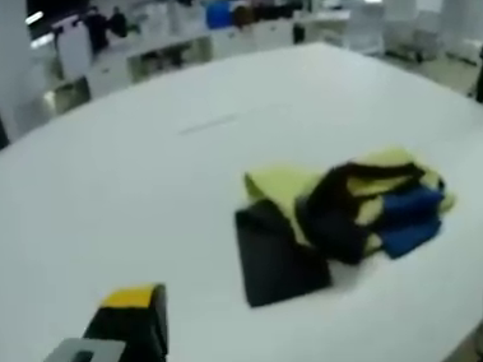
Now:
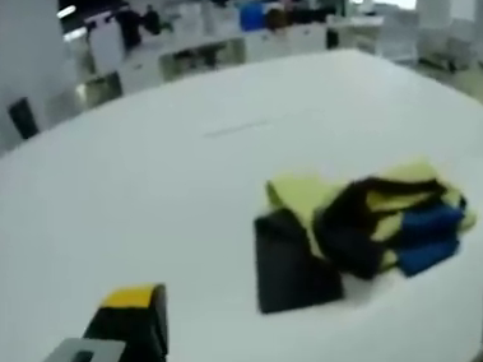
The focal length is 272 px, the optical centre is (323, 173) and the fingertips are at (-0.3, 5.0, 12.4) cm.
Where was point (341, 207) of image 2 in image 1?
[323, 193]
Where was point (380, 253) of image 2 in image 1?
[364, 237]
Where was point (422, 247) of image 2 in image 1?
[404, 230]
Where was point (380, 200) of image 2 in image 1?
[360, 185]
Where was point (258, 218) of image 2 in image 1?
[237, 211]
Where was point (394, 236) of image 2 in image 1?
[376, 220]
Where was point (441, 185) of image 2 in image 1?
[419, 168]
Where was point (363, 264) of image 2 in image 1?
[349, 249]
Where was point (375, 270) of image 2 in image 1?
[360, 255]
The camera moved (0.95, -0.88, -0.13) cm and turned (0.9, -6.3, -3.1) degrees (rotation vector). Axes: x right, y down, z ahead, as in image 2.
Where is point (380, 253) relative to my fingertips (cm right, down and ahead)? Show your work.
Match in image 1: (364, 237)
Lens distortion: too large to triangulate
Depth by eye ≈ 27.5 cm
Right of the camera ≈ 6.0 cm
Down from the camera ≈ 8.4 cm
From the fingertips = (right, down, depth) - fingertips = (6.0, 8.4, 27.5) - (-0.3, 5.0, 12.4) = (6.3, 3.4, 15.1) cm
If I closed now, would that point be between the fingertips? no
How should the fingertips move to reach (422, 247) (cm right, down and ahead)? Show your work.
Match in image 1: (404, 230)
Lens distortion: too large to triangulate
Depth by eye ≈ 30.0 cm
Right of the camera ≈ 11.8 cm
Down from the camera ≈ 8.9 cm
From the fingertips = (right, down, depth) - fingertips = (11.8, 8.9, 30.0) - (-0.3, 5.0, 12.4) = (12.1, 3.9, 17.6) cm
If I closed now, would that point be between the fingertips? no
